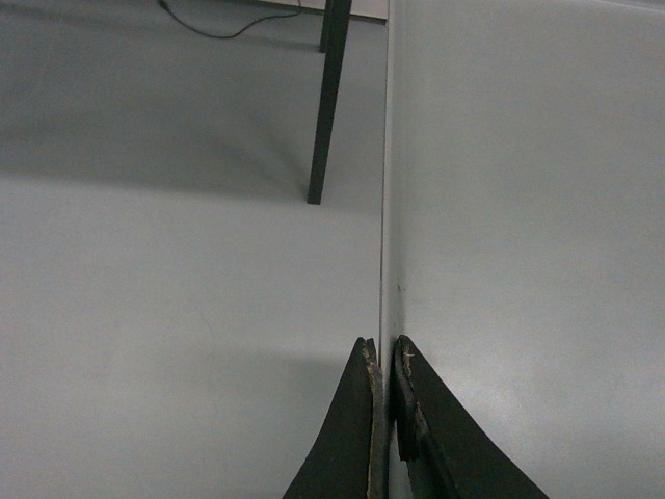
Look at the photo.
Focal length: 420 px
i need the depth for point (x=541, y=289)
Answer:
11.9 cm.
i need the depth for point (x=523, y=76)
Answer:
15.3 cm.
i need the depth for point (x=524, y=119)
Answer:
14.8 cm.
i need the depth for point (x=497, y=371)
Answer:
10.9 cm.
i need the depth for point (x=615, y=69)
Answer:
15.3 cm.
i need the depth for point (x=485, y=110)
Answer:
15.2 cm.
